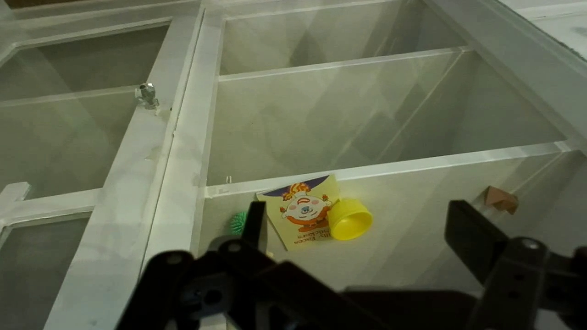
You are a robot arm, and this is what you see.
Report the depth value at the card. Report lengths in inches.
18.0
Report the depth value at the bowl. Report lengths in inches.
16.7
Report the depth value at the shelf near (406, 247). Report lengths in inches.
22.3
